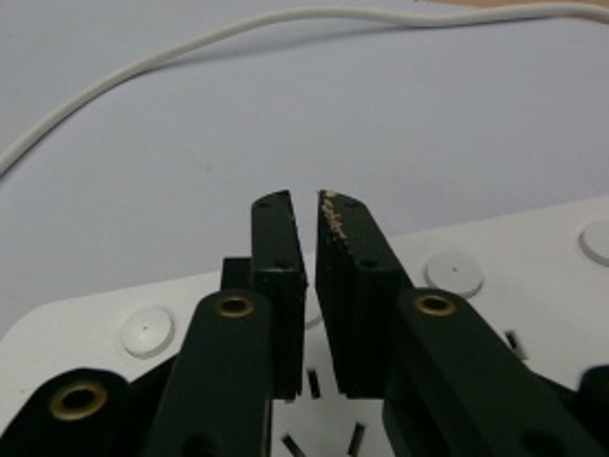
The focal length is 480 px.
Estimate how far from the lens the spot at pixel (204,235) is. Maybe 19.0 cm.
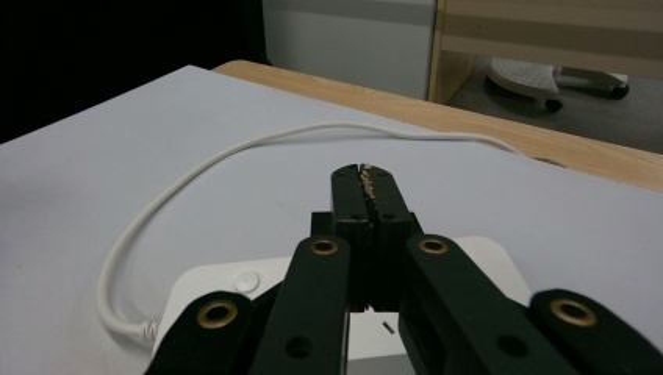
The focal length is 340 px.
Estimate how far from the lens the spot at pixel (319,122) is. Maybe 37.5 cm.
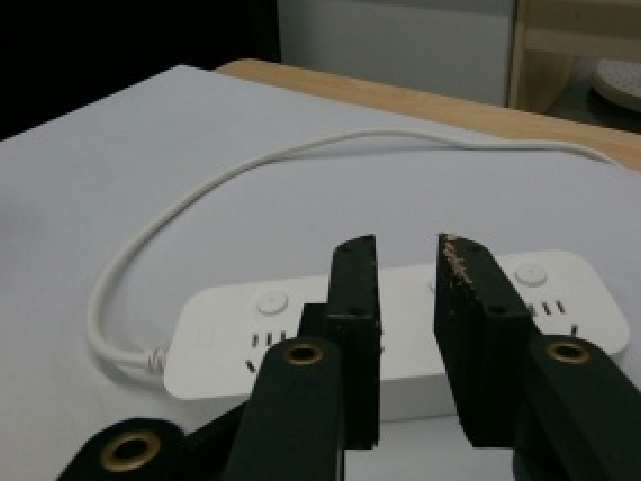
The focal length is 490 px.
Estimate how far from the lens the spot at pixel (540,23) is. Maybe 123.2 cm.
